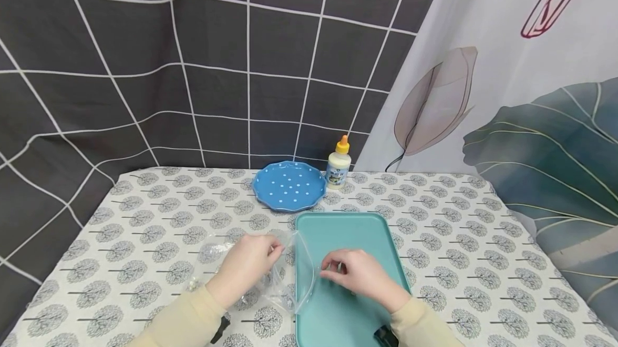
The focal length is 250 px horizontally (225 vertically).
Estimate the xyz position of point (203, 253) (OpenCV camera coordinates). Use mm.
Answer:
(-217, 183, 508)

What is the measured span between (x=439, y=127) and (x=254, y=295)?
1.945 feet

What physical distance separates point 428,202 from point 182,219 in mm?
618

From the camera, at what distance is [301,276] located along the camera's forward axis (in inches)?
18.88

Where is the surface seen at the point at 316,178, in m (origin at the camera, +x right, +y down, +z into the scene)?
(0.022, 0.015, 0.685)

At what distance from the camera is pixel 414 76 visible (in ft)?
1.746

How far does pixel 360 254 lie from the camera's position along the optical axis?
414 millimetres

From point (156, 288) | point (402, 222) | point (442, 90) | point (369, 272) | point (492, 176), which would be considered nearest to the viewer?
point (369, 272)

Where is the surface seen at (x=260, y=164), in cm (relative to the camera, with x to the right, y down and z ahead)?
(-13.9, -3.0, 70.7)

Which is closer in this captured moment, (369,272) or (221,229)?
(369,272)

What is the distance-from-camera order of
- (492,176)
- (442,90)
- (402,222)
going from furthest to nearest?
(492,176)
(402,222)
(442,90)

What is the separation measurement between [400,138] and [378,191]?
16.9 centimetres

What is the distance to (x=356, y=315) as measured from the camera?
1.445 ft

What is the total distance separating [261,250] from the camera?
375mm

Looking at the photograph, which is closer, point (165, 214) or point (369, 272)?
point (369, 272)

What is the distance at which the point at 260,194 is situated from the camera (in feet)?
2.076

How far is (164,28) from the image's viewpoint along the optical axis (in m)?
0.399

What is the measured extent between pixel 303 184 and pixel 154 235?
365 millimetres

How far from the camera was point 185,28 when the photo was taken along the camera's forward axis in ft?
1.399

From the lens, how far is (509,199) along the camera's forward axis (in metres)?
0.684

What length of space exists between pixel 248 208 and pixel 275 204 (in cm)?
6.6

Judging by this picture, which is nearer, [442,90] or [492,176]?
[442,90]

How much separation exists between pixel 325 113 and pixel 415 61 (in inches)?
8.60
